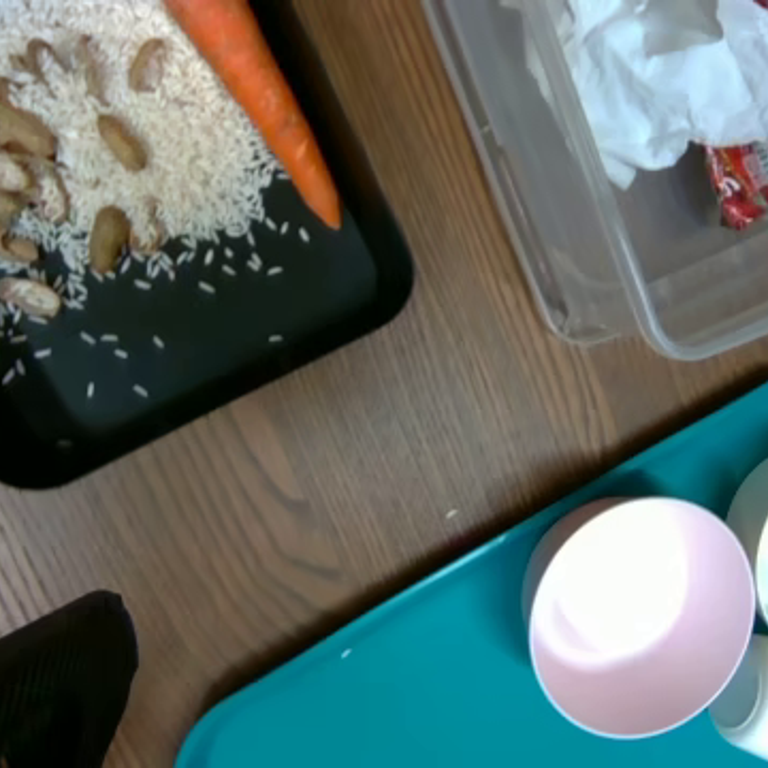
If air were blown at the shallow black rectangular tray at [43, 434] from the outside inward toward the photo's middle, which way would the shallow black rectangular tray at [43, 434] be pushed, right or left?
right
Does a rightward nudge carry the shallow black rectangular tray at [43, 434] away from the centre or toward the centre of the image?
toward the centre
